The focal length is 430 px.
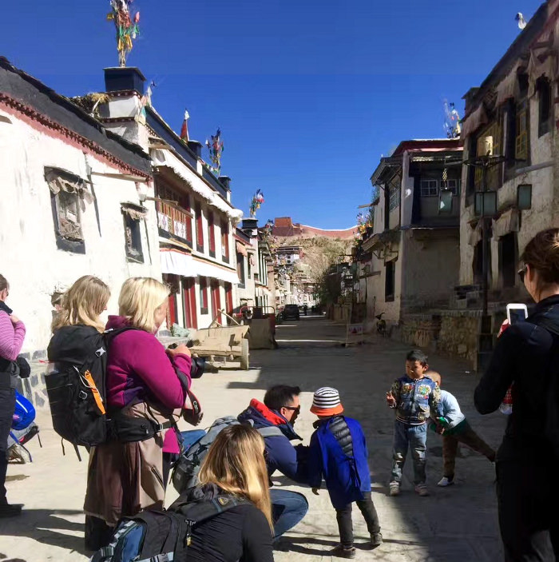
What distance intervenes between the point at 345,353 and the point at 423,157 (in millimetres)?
9099

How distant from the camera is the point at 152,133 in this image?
12.1 m

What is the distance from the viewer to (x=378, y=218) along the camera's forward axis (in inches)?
904

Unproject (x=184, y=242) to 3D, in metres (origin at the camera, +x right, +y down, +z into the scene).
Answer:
(-3.28, -1.32, 14.80)

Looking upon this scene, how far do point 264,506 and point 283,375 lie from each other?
8.20 m

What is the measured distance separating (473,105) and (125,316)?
1429 cm

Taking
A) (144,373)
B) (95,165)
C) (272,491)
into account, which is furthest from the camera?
(95,165)

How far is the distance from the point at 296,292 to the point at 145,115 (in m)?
63.9

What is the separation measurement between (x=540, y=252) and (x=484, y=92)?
43.4 ft

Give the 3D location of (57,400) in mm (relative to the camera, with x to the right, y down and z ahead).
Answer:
(-1208, 651, 2340)

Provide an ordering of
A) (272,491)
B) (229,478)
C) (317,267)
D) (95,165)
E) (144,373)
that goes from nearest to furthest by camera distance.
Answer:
(229,478) < (144,373) < (272,491) < (95,165) < (317,267)

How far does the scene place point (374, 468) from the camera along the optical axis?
168 inches

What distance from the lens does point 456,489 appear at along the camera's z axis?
3.71 metres

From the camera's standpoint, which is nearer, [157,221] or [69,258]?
[69,258]

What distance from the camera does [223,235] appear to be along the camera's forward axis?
68.7ft

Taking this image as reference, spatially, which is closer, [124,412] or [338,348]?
[124,412]

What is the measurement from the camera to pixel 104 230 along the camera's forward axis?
29.5ft

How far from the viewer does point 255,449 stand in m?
1.87

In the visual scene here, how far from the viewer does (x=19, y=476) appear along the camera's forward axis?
408cm

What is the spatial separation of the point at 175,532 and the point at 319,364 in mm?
10220

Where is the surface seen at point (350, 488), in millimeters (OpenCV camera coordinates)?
(433, 1272, 2639)

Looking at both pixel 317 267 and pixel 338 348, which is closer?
pixel 338 348

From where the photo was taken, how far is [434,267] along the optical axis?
59.8 feet
